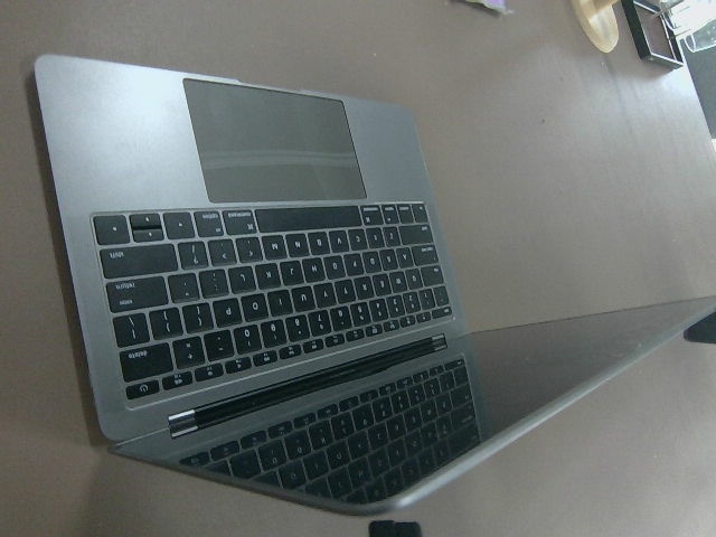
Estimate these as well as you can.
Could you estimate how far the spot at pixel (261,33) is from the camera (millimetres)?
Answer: Somewhere near 399 millimetres.
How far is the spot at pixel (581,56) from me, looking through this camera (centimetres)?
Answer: Roughly 79.0 centimetres from the viewpoint.
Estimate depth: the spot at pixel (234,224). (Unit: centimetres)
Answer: Close to 33.6 centimetres.
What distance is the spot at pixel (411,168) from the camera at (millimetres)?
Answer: It's roughly 463 millimetres from the lens.
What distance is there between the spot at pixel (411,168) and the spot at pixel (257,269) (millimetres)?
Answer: It comes to 190 millimetres.
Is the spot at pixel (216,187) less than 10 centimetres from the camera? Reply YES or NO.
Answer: NO
